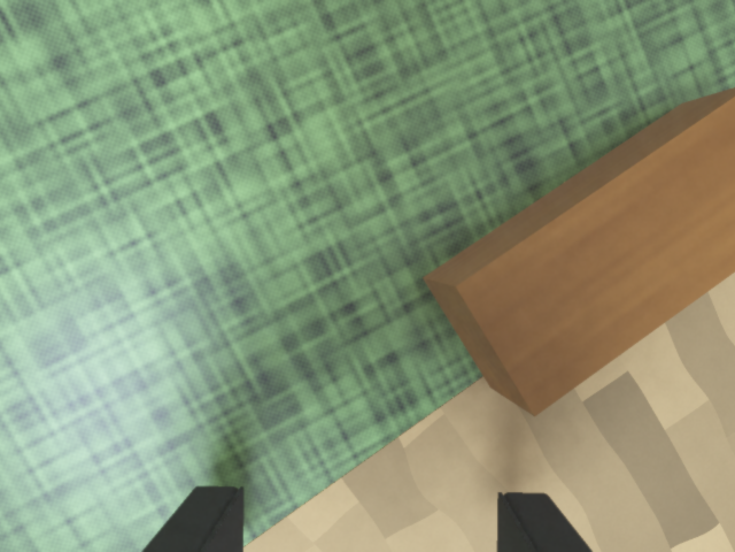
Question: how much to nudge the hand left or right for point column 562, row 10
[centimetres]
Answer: Right 5.8 cm.

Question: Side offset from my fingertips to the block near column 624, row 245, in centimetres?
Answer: Right 6.7 cm.

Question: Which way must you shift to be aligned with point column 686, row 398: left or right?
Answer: Right.

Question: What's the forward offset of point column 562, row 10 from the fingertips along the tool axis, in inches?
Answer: About 0.9 in.

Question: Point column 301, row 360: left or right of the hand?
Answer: Left.

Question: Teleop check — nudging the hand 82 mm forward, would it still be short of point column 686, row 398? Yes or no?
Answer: No.

